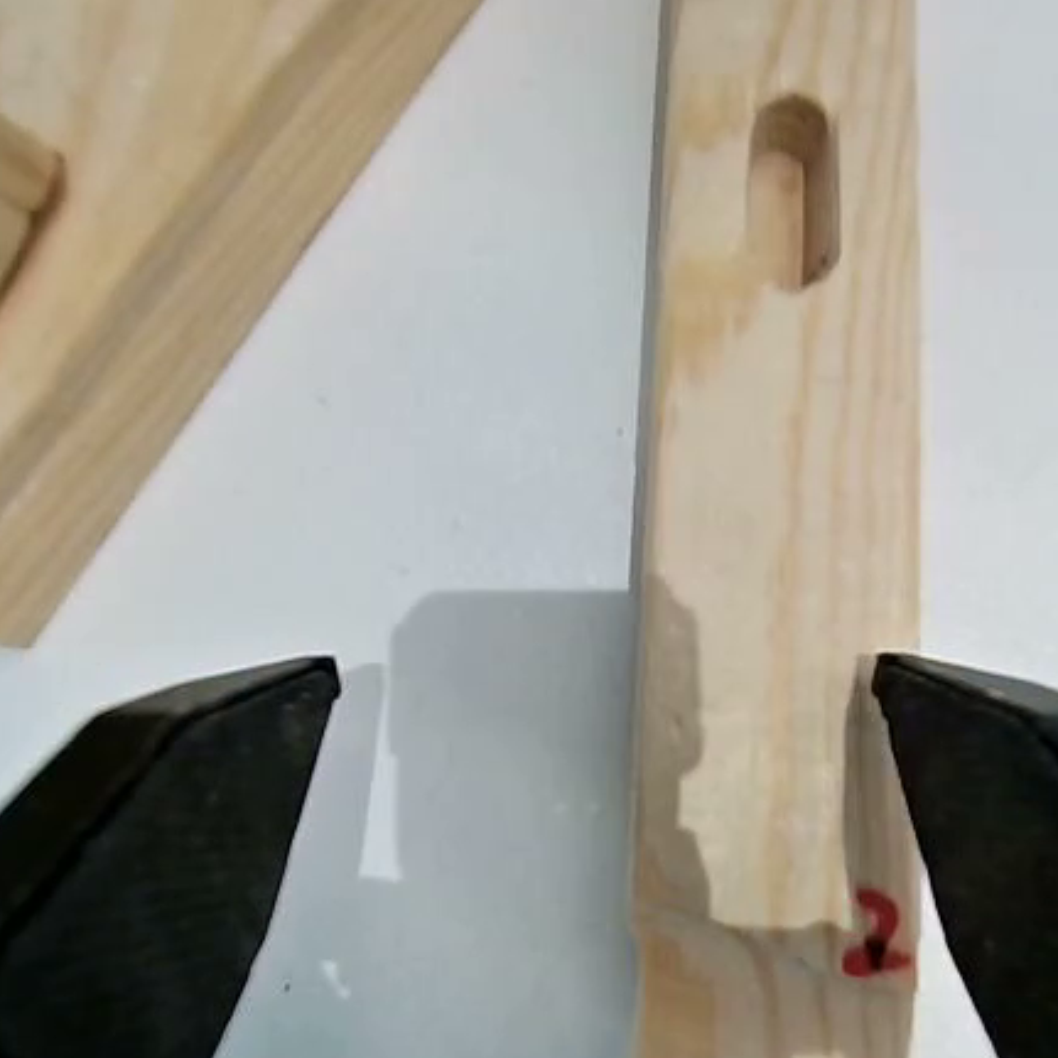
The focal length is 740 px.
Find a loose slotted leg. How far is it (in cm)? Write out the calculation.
Location: (781, 610)
Edge pixels: (636, 582), (918, 585)
Apparent span = √((918 − 636)² + (585 − 582)²) = 282 px
Physical span ≈ 3.9 cm
Distance from the camera = focal length × physical span ÷ apparent span = 740 × 3.9 ÷ 282 = 10.2 cm
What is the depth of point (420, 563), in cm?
12.2
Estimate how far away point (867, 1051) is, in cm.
9.5
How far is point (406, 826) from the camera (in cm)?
11.7
